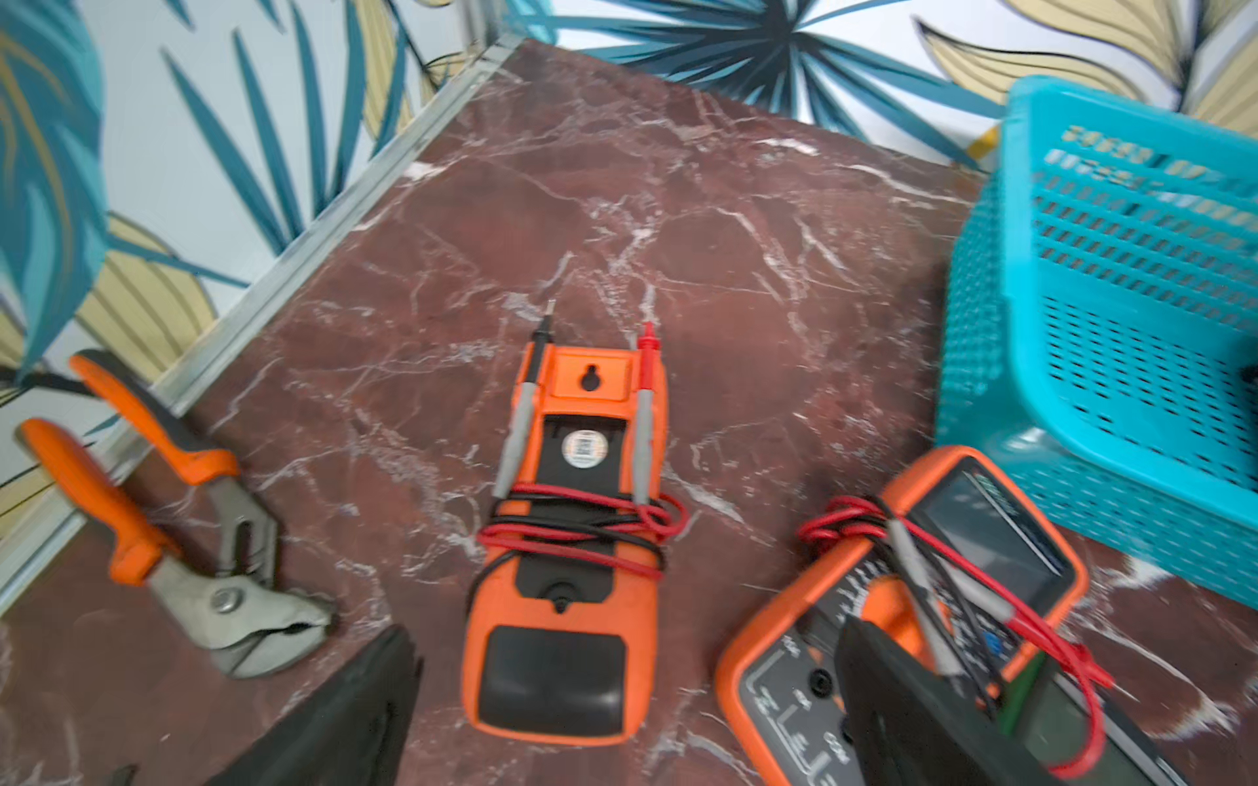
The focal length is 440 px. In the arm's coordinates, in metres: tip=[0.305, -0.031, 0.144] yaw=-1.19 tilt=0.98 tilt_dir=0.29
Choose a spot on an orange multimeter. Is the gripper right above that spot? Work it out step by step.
Orange multimeter: pixel (565, 544)
Where the gripper would land: (597, 645)
Offset right in the picture ≈ -0.015 m
Offset up in the picture ≈ 0.036 m
Picture right, in the arm's axes = (cos(yaw), sin(yaw)) = (cos(-1.19), sin(-1.19)) = (0.372, -0.928)
Picture up, in the arm's axes = (-sin(yaw), cos(yaw)) = (0.928, 0.372)
Move = offset right × picture right + offset up × picture up = -0.015 × (0.372, -0.928) + 0.036 × (0.928, 0.372) = (0.028, 0.027) m
Goal = tip + move = (0.305, -0.031) + (0.028, 0.027) = (0.333, -0.004) m
Distance to move = √(0.028² + 0.027²) = 0.039 m
Lined up (within 0.02 m)? 0.039 ≥ 0.02, so no
